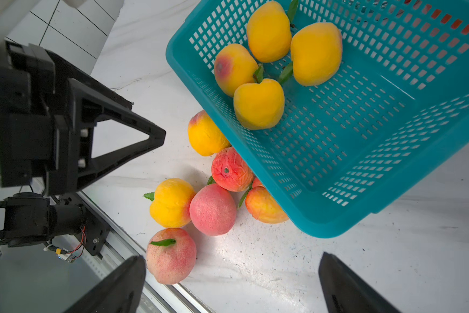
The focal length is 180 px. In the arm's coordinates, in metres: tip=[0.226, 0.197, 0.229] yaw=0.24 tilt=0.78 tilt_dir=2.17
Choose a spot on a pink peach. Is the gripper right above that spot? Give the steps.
Pink peach: pixel (213, 209)
Spot straight below the gripper: (276, 230)
Offset right in the picture ≈ -0.081 m
Offset up in the picture ≈ 0.030 m
Picture right, in the arm's axes = (cos(yaw), sin(yaw)) = (cos(0.24), sin(0.24)) = (0.971, 0.238)
Picture up, in the arm's axes = (-sin(yaw), cos(yaw)) = (-0.238, 0.971)
Move = offset right × picture right + offset up × picture up = -0.081 × (0.971, 0.238) + 0.030 × (-0.238, 0.971) = (-0.086, 0.010) m
Goal = tip + move = (0.226, 0.197) + (-0.086, 0.010) = (0.140, 0.207) m
Length of the move = √((-0.086)² + 0.010²) = 0.087 m
Lined up (within 0.02 m)? 0.087 ≥ 0.02, so no
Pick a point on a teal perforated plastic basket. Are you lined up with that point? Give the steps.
Teal perforated plastic basket: pixel (368, 130)
Spot straight below the gripper: (276, 230)
Offset right in the picture ≈ 0.143 m
Offset up in the picture ≈ 0.138 m
Picture right, in the arm's axes = (cos(yaw), sin(yaw)) = (cos(0.24), sin(0.24)) = (0.971, 0.238)
Picture up, in the arm's axes = (-sin(yaw), cos(yaw)) = (-0.238, 0.971)
Move = offset right × picture right + offset up × picture up = 0.143 × (0.971, 0.238) + 0.138 × (-0.238, 0.971) = (0.106, 0.168) m
Goal = tip + move = (0.226, 0.197) + (0.106, 0.168) = (0.332, 0.365) m
Length of the move = √(0.106² + 0.168²) = 0.199 m
Lined up (within 0.02 m)? 0.199 ≥ 0.02, so no
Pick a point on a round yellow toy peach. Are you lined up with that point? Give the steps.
Round yellow toy peach: pixel (236, 65)
Spot straight below the gripper: (276, 230)
Offset right in the picture ≈ -0.041 m
Offset up in the picture ≈ 0.237 m
Picture right, in the arm's axes = (cos(yaw), sin(yaw)) = (cos(0.24), sin(0.24)) = (0.971, 0.238)
Picture up, in the arm's axes = (-sin(yaw), cos(yaw)) = (-0.238, 0.971)
Move = offset right × picture right + offset up × picture up = -0.041 × (0.971, 0.238) + 0.237 × (-0.238, 0.971) = (-0.096, 0.220) m
Goal = tip + move = (0.226, 0.197) + (-0.096, 0.220) = (0.130, 0.417) m
Length of the move = √((-0.096)² + 0.220²) = 0.240 m
Lined up (within 0.02 m)? 0.240 ≥ 0.02, so no
